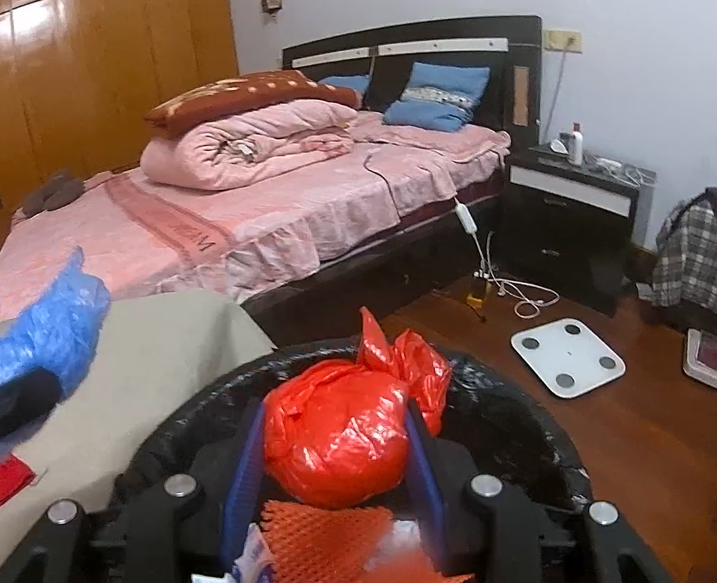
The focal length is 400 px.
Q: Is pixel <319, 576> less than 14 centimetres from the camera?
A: no
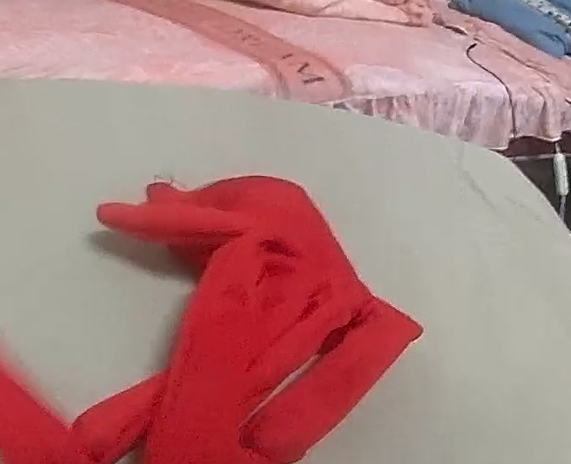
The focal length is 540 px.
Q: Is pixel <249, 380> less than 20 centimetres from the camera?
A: yes
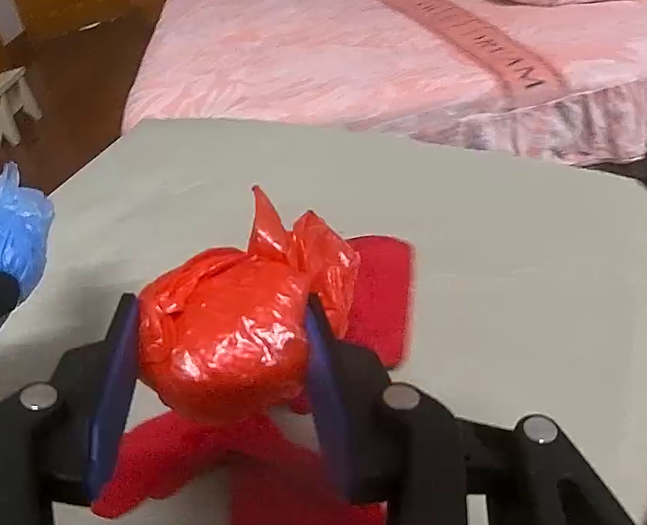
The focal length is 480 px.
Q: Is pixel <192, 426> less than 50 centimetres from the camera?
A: yes
